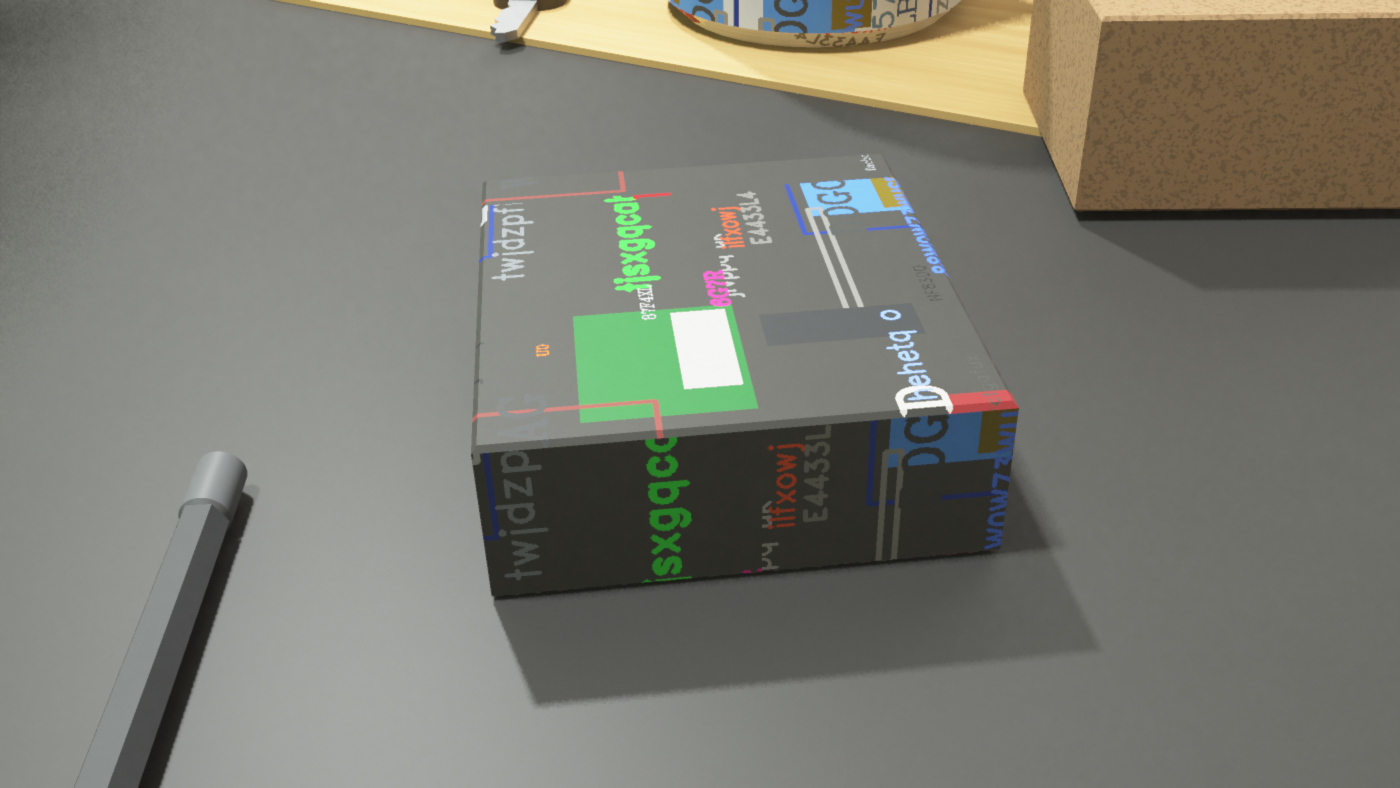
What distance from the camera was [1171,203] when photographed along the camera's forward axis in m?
0.285

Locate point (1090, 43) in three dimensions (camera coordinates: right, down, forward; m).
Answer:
(0.078, -0.070, 0.272)

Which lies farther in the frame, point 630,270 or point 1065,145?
point 1065,145

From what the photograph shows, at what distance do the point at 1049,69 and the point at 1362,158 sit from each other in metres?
0.069

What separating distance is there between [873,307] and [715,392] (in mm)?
33

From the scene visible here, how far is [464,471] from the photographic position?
0.726ft

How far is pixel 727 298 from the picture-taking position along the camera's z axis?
21.2 centimetres

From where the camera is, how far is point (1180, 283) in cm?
26.6

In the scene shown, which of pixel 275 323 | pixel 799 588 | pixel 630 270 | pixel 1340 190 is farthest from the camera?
pixel 1340 190

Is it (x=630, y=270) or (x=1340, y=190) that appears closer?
(x=630, y=270)

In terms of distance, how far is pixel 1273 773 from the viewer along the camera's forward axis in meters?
0.167

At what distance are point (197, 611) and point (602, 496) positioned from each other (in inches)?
2.30

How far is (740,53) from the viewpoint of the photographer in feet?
1.207

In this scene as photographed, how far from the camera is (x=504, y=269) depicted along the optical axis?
8.70 inches

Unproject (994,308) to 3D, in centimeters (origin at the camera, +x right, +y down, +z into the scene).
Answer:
(5.6, -1.6, 26.0)

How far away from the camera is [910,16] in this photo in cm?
36.6

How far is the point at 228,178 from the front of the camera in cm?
31.5

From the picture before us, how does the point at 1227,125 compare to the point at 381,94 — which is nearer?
the point at 1227,125

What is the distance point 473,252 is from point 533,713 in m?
0.129

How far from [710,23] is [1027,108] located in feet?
0.304

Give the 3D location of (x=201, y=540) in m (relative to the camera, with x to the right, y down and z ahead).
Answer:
(-0.072, 0.021, 0.198)

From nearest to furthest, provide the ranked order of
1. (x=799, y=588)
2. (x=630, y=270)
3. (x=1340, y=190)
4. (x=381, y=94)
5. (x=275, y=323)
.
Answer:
(x=799, y=588) → (x=630, y=270) → (x=275, y=323) → (x=1340, y=190) → (x=381, y=94)
